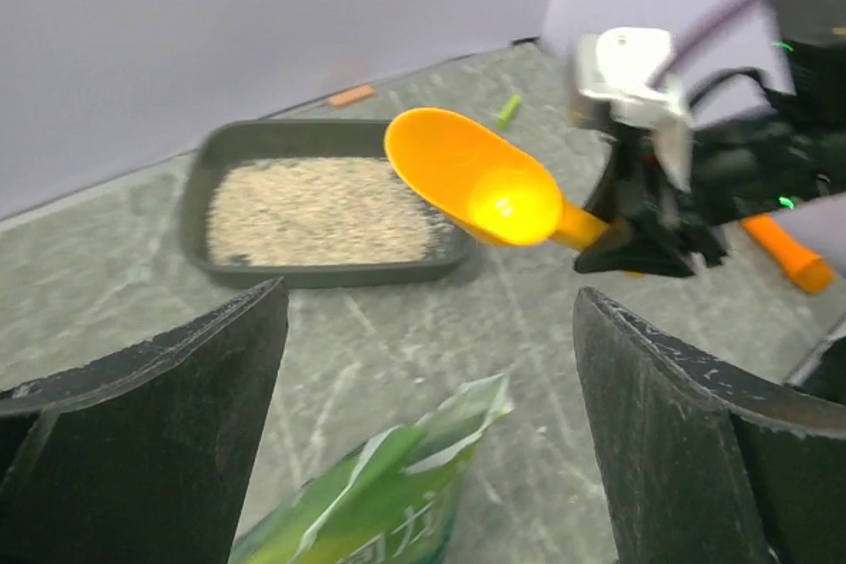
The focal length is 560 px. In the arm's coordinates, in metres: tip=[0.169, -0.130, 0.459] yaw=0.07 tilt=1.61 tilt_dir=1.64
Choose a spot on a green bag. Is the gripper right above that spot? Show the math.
Green bag: at (383, 506)
Spot straight below the gripper: (395, 532)
Gap right in the picture ≈ -0.009 m
Gap up in the picture ≈ 0.008 m
Picture right, in the arm's axes = (cos(yaw), sin(yaw)) = (cos(0.07), sin(0.07)) = (0.998, 0.070)
Picture up, in the arm's axes = (-sin(yaw), cos(yaw)) = (-0.070, 0.998)
Move = gap right · picture right + gap up · picture up = -0.009 · (0.998, 0.070) + 0.008 · (-0.070, 0.998) = (-0.010, 0.007) m
Target = tip + move = (0.169, -0.130) + (-0.010, 0.007) = (0.159, -0.123) m
Distance to move = √((-0.010)² + 0.007²) = 0.012 m
Lined up (within 0.02 m)? 0.012 < 0.02, so yes
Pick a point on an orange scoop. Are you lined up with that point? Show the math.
Orange scoop: at (468, 170)
Spot straight below the gripper: (395, 532)
Gap right in the picture ≈ 0.025 m
Gap up in the picture ≈ 0.158 m
Picture right, in the arm's axes = (cos(yaw), sin(yaw)) = (cos(0.07), sin(0.07)) = (0.998, 0.070)
Picture up, in the arm's axes = (-sin(yaw), cos(yaw)) = (-0.070, 0.998)
Move = gap right · picture right + gap up · picture up = 0.025 · (0.998, 0.070) + 0.158 · (-0.070, 0.998) = (0.014, 0.159) m
Target = tip + move = (0.169, -0.130) + (0.014, 0.159) = (0.183, 0.029) m
Distance to move = √(0.014² + 0.159²) = 0.160 m
Lined up (within 0.02 m)? 0.160 ≥ 0.02, so no
